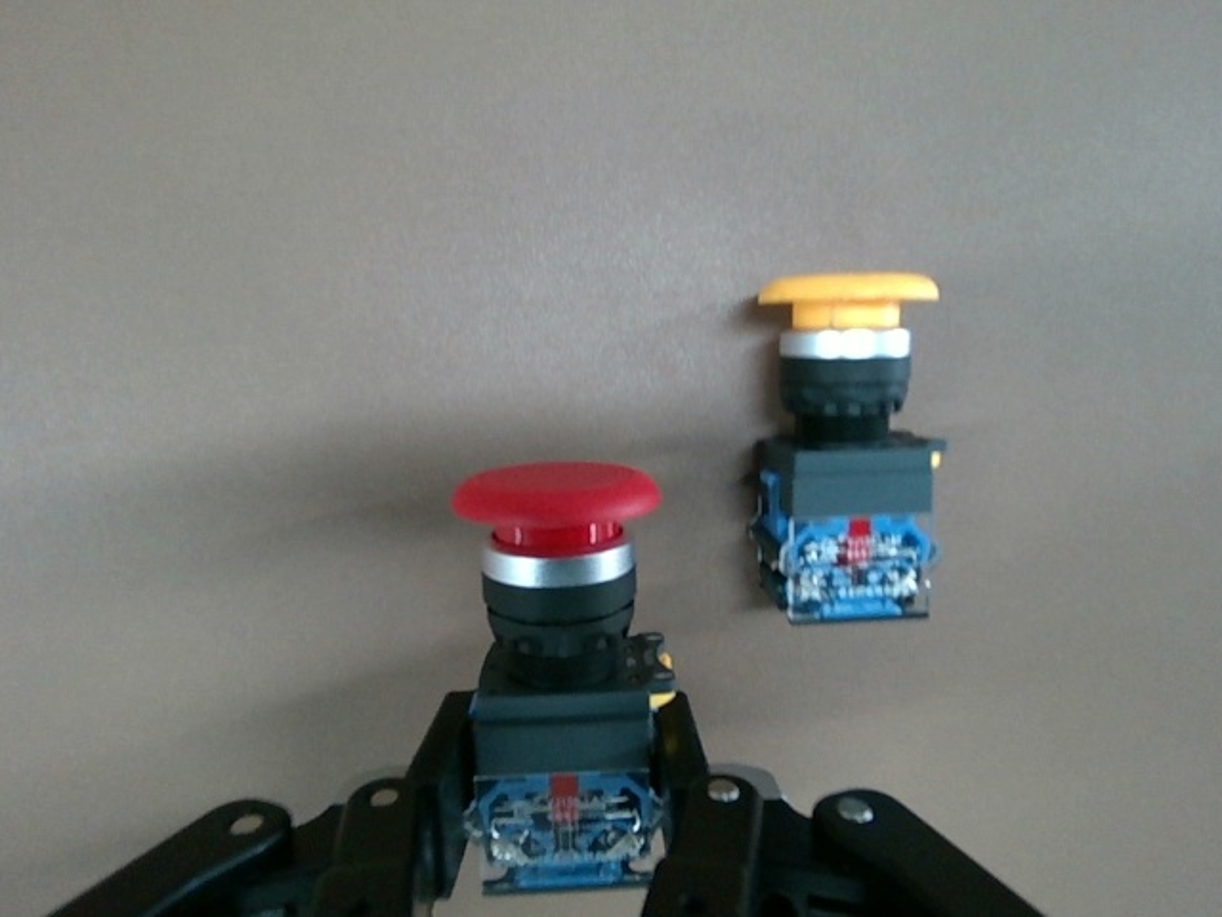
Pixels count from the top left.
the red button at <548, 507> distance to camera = 12.7 centimeters
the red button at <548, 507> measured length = 3.5 centimeters
